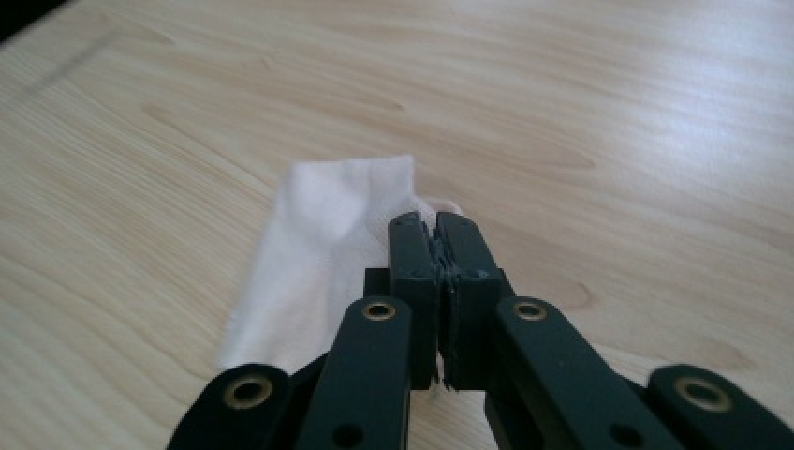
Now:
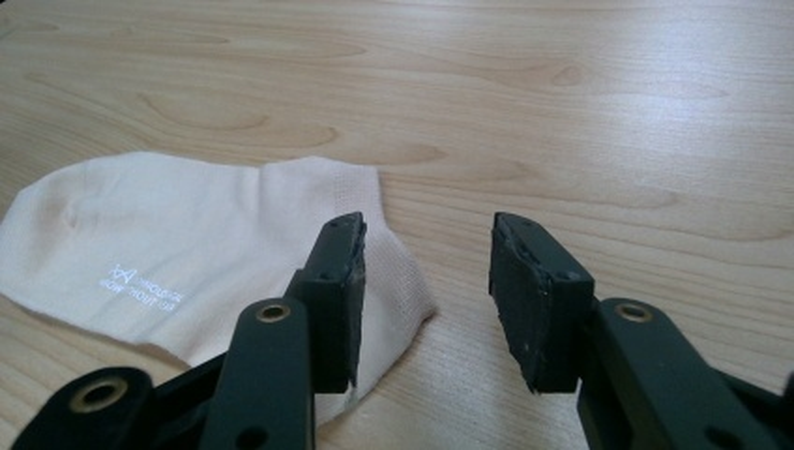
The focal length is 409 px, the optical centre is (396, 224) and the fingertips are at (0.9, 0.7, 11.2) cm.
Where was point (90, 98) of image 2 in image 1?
[236, 161]
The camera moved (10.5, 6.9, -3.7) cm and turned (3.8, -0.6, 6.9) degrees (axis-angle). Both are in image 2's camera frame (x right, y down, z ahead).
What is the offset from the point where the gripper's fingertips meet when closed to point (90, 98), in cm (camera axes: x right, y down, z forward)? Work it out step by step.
Same point in image 1: (236, 161)
Lens distortion: small
Corrected for the turn = (236, 161) rotated by (-3.8, 0.6, -6.9) degrees = (237, 208)
Shift in x = 237 − 90 = 147 px
Pixels from centre = 237 − 396 = -159 px
Depth = (focal length × move right − pixels from centre × move ahead) ÷ shift = (409 × 10.5 − (-159) × (-3.7)) ÷ 147 = (4294.5 − 588.3) ÷ 147 = 3706.2 ÷ 147 = 25.2 cm
Right of the camera ≈ -19.1 cm
Down from the camera ≈ -7.9 cm
Offset = (right, down, depth) − fingertips = (-19.1, -7.9, 25.2) − (0.9, 0.7, 11.2) = (-20.0, -8.6, 14.0) cm
If I closed now, would that point be between the fingertips? no
